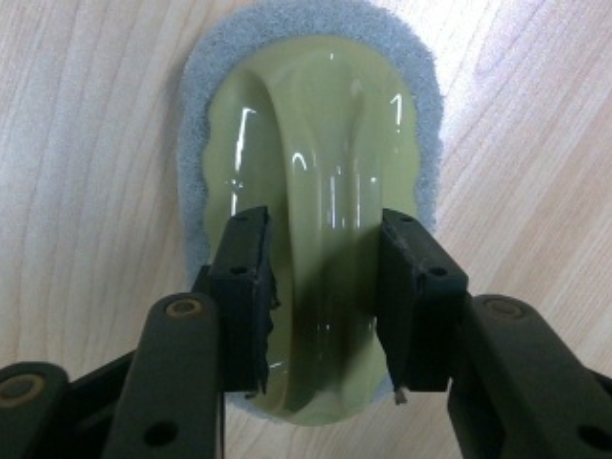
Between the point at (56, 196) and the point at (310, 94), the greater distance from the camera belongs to the point at (56, 196).
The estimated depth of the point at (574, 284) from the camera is 17 centimetres.
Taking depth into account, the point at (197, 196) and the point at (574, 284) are 15 centimetres apart.
